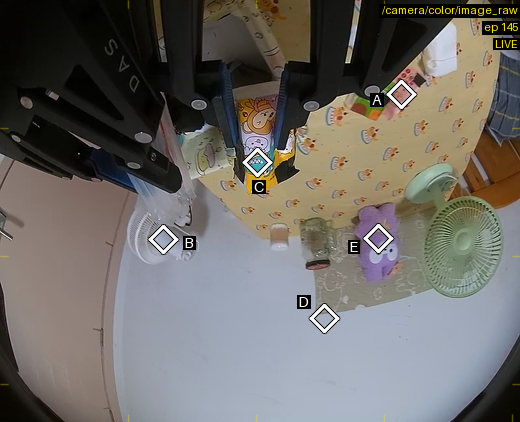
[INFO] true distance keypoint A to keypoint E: 394 mm.
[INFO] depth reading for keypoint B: 659 mm.
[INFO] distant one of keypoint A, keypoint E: Keypoint E.
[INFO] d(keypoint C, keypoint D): 583 mm.
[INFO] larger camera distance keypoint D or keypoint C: Keypoint D.
